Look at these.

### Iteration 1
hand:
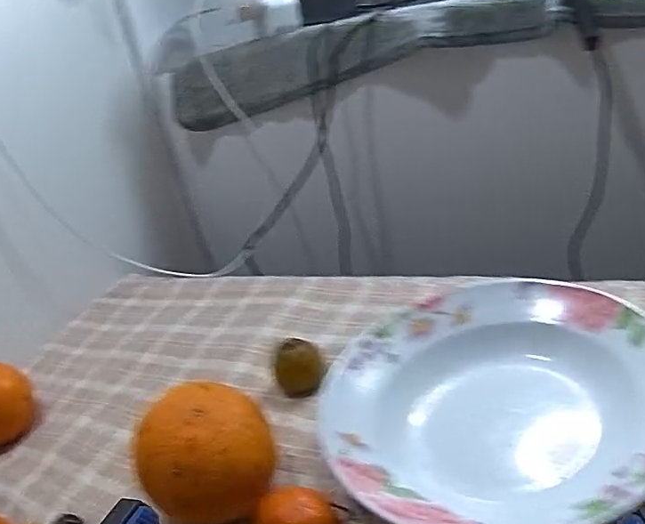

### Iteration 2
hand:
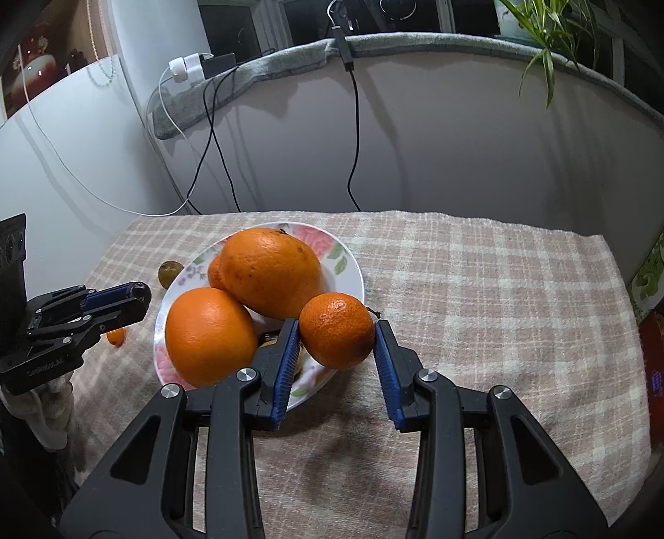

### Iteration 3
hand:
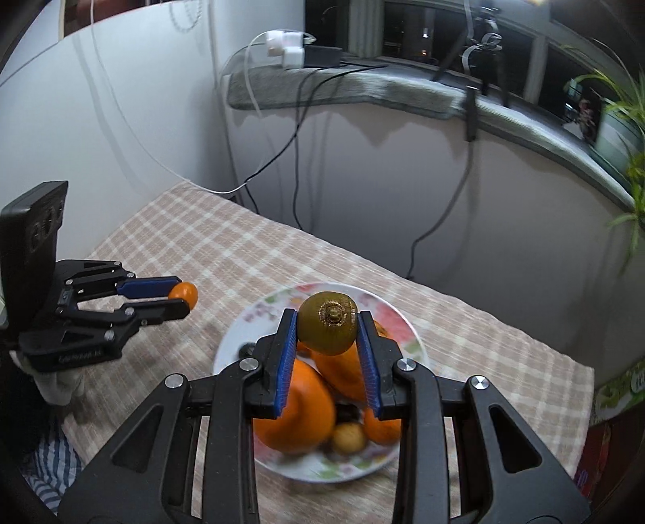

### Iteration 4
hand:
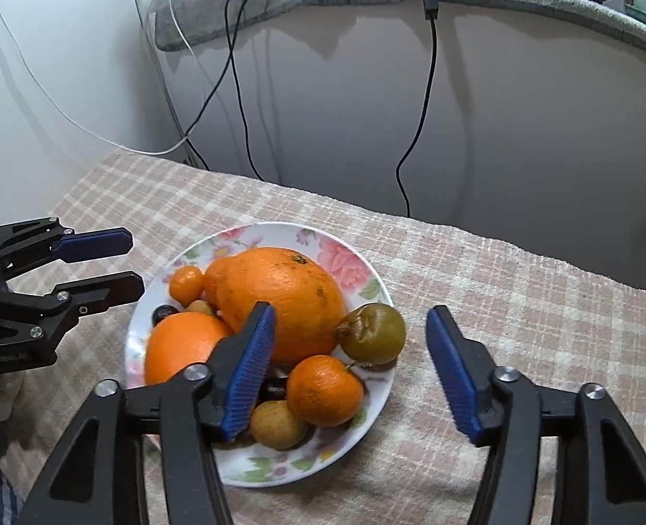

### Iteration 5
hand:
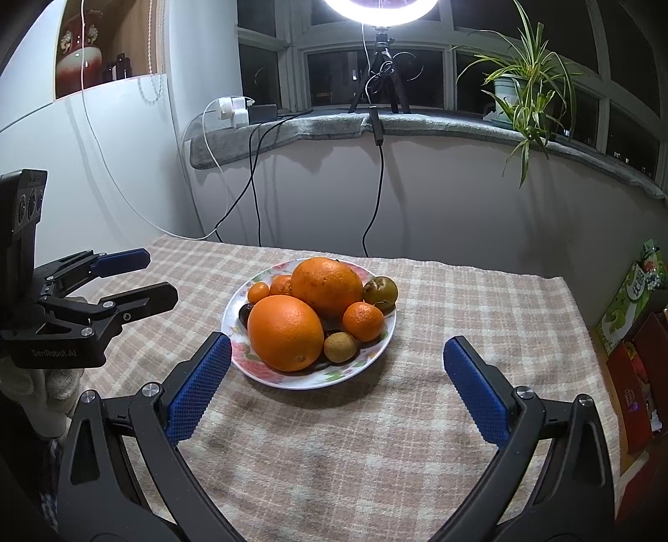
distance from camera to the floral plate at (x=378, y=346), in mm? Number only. 212
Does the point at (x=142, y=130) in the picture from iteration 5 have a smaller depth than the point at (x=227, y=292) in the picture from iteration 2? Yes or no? No.
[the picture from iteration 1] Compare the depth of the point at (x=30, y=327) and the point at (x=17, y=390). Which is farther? point at (x=30, y=327)
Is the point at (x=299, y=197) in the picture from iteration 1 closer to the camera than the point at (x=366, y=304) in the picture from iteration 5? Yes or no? No.
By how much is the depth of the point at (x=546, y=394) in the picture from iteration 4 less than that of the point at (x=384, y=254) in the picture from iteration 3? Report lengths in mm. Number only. 409
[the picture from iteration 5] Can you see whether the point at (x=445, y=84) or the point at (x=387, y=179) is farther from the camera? point at (x=445, y=84)
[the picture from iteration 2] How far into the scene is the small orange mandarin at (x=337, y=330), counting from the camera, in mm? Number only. 103
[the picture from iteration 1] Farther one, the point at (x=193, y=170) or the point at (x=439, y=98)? point at (x=193, y=170)
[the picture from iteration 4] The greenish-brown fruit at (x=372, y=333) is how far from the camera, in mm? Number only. 148
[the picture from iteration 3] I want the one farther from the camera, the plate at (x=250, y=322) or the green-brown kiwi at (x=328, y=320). plate
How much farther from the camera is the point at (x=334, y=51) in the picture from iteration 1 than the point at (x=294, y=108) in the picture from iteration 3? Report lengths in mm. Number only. 128
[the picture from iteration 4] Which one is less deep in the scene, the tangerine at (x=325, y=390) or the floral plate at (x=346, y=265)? tangerine
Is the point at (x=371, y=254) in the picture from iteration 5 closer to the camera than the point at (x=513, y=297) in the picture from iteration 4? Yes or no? No.
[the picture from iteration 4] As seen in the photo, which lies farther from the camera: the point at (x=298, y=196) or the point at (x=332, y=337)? point at (x=298, y=196)
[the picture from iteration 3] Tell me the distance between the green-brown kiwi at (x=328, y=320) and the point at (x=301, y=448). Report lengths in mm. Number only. 104
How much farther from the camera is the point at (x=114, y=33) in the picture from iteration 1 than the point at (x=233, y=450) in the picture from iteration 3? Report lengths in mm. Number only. 540
